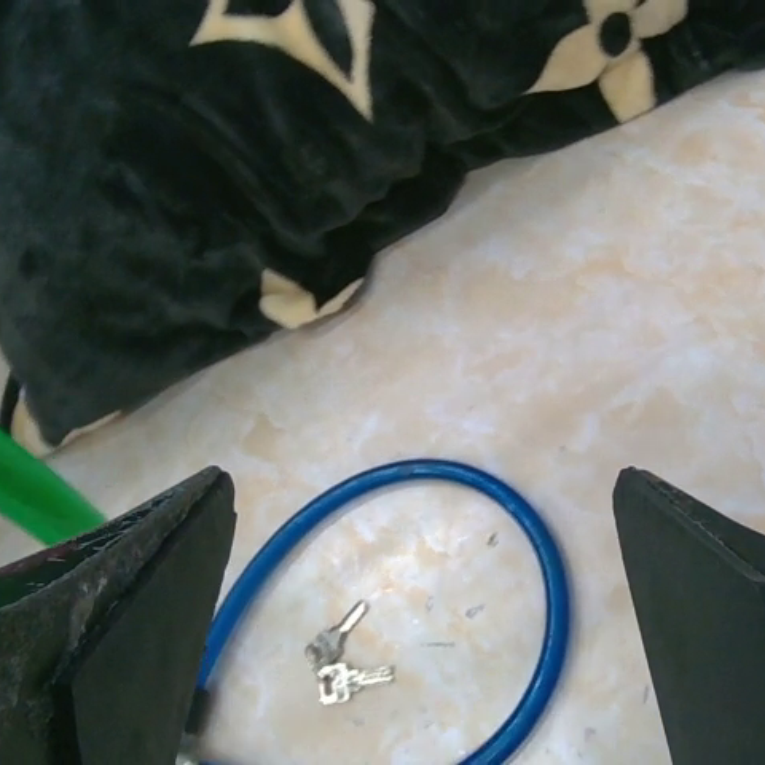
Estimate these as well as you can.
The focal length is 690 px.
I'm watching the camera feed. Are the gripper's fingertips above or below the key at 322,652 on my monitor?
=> above
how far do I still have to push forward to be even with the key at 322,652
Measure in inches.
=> 1.9in
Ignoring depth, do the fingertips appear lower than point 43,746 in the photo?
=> no
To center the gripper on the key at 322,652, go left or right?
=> left
